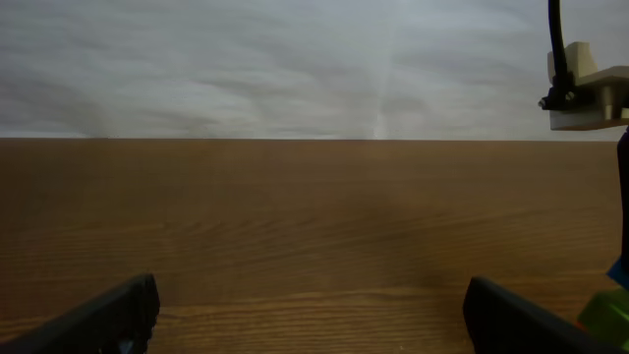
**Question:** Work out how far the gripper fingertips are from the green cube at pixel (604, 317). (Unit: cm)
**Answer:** about 24.9 cm

